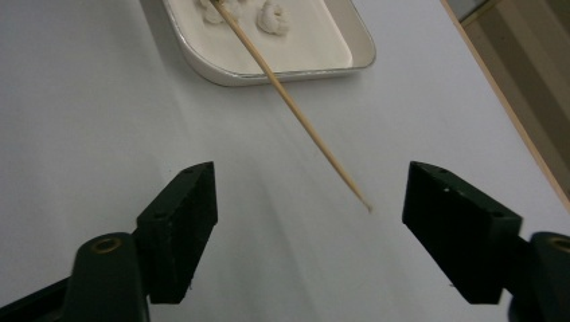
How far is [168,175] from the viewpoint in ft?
0.419

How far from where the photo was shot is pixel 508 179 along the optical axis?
0.293 m

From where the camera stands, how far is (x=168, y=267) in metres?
0.063

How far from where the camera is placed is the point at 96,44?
5.28 inches

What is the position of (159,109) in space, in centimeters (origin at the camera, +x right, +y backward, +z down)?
(-5.9, -13.7, -2.4)

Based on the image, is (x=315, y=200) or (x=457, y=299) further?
(x=457, y=299)

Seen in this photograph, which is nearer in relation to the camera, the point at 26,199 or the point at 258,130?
the point at 26,199

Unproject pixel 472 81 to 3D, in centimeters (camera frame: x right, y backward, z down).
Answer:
(22.3, -34.4, -9.4)

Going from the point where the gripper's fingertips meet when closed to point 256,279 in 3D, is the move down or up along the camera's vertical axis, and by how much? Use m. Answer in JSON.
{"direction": "down", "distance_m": 0.046}

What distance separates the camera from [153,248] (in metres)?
0.062

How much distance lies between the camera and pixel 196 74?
0.509 ft

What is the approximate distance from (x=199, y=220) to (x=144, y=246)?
0.020 metres

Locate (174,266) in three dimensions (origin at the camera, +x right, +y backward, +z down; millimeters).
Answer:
(-24, -64, 23)

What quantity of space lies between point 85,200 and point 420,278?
0.599 ft

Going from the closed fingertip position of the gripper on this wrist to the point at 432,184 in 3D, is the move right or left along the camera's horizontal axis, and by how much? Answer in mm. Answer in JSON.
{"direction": "right", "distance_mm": 33}

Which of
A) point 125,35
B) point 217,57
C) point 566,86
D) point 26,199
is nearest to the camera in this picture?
point 26,199

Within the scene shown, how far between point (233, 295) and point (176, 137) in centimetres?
7.5

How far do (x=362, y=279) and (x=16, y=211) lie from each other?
6.00 inches

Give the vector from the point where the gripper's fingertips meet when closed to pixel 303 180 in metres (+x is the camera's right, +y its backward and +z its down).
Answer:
(0.002, -0.051, 0.004)

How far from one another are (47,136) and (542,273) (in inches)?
5.99

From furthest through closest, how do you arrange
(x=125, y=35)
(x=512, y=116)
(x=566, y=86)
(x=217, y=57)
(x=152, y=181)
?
(x=566, y=86)
(x=512, y=116)
(x=217, y=57)
(x=125, y=35)
(x=152, y=181)

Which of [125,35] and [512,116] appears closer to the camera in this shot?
[125,35]

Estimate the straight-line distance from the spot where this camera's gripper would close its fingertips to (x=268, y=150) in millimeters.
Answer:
51

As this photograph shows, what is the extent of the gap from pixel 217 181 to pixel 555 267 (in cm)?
11.8

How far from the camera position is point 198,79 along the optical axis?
6.08 inches

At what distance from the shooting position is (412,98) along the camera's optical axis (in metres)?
0.256

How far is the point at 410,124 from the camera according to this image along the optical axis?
240mm
